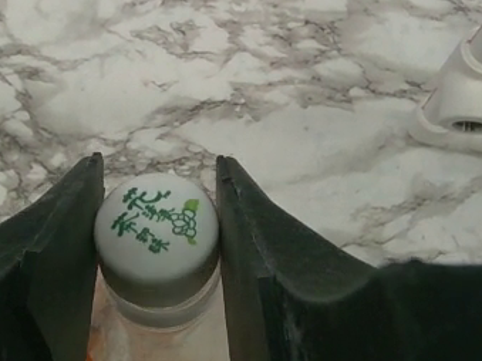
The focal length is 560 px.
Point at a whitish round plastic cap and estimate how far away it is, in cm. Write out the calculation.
Position in the image: (157, 223)
Edges: (157, 174), (157, 307)
Span in the image = 307 - 174 = 133 px
True span ≈ 3.1 cm
Distance = focal length * true span / span in the image = 560 * 3.1 / 133 = 13.1 cm
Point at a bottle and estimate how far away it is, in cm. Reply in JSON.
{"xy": [157, 360], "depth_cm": 14.4}
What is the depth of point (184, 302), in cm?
12.8
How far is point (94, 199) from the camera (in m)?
0.130
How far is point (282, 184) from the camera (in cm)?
50.4
